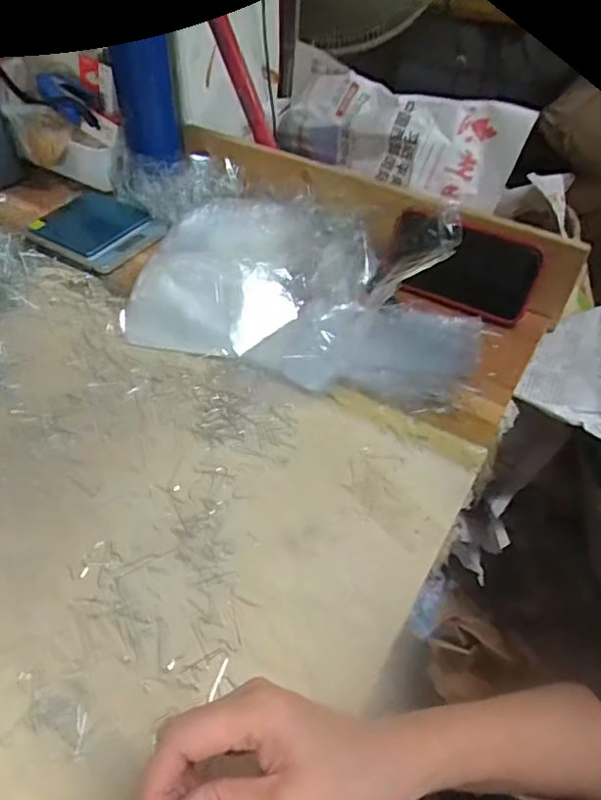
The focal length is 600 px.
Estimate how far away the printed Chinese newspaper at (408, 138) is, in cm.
68.6
